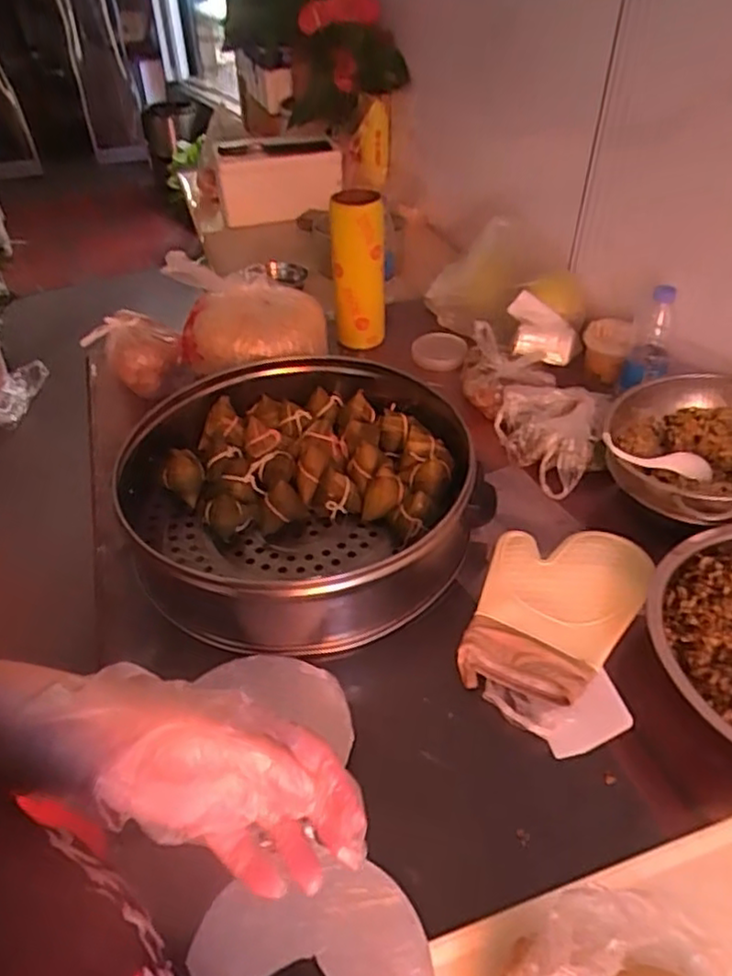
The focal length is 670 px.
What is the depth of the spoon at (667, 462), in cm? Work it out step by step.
Edges: (604, 443), (713, 471)
Real size across the view ≈ 14.6 cm
Size in pixels = √((713 − 604)² + (471 − 443)²) = 113 px
Distance from the camera = focal length × real size ÷ size in pixels = 670 × 14.6 ÷ 113 = 86.6 cm
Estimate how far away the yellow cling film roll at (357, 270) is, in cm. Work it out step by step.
Edges: (357, 189), (356, 351)
Real size across the view ≈ 30.0 cm
Size in pixels = √((357 − 356)² + (351 − 189)²) = 162 px
Distance from the camera = focal length × real size ÷ size in pixels = 670 × 30.0 ÷ 162 = 124.1 cm
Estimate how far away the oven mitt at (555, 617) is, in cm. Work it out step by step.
Edges: (464, 685), (651, 560)
Real size across the view ≈ 26.8 cm
Size in pixels = √((651 − 464)² + (685 − 560)²) = 225 px
Distance from the camera = focal length × real size ÷ size in pixels = 670 × 26.8 ÷ 225 = 79.8 cm
